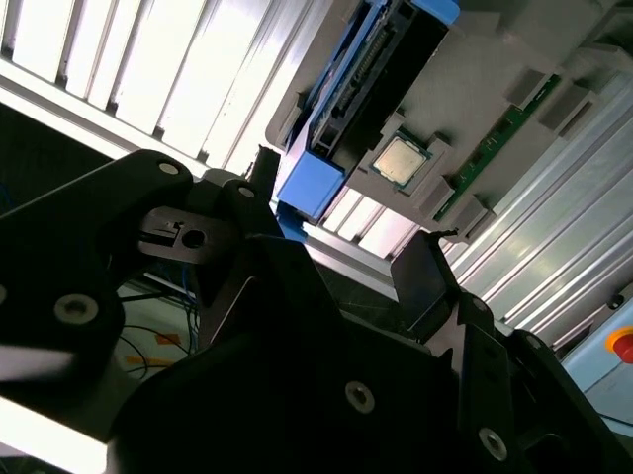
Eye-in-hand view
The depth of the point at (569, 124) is 28.8 cm.
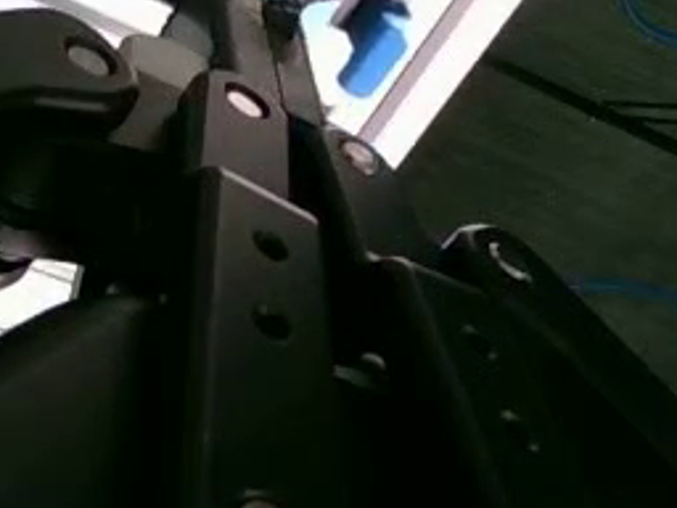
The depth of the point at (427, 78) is 39.6 cm.
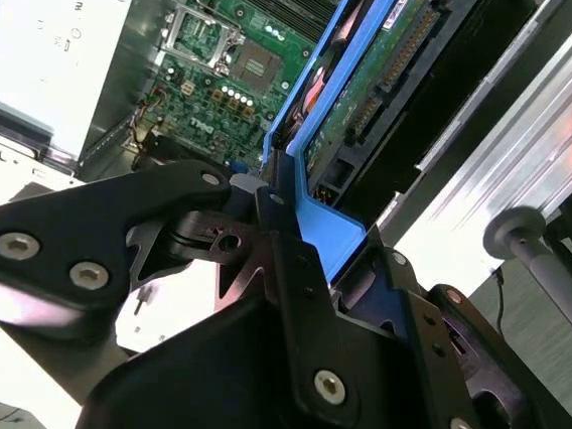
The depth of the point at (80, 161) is 31.4 cm.
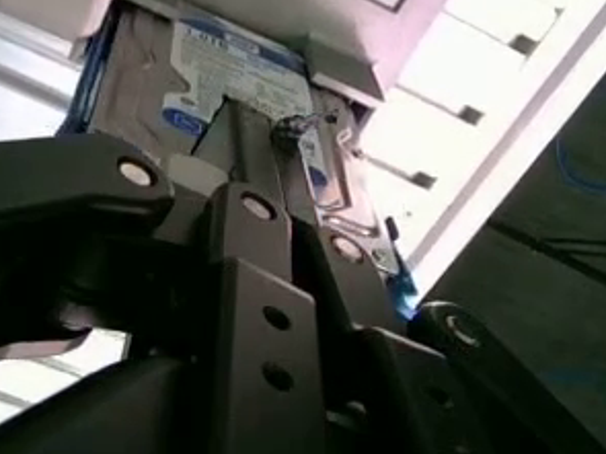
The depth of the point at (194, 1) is 34.3 cm.
